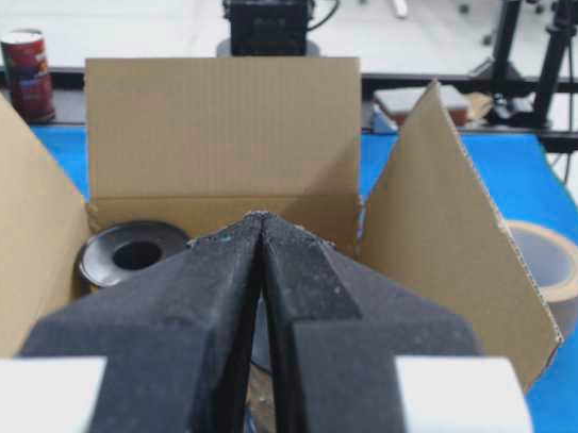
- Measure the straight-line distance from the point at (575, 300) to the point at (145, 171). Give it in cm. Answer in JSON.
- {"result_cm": 29.7}
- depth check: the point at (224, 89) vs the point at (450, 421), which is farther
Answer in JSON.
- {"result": "point at (224, 89)"}
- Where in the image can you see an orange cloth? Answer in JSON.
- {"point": null}
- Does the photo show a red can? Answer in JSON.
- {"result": true}
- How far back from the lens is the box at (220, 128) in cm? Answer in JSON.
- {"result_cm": 47.5}
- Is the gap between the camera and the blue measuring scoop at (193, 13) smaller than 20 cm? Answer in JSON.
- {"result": null}
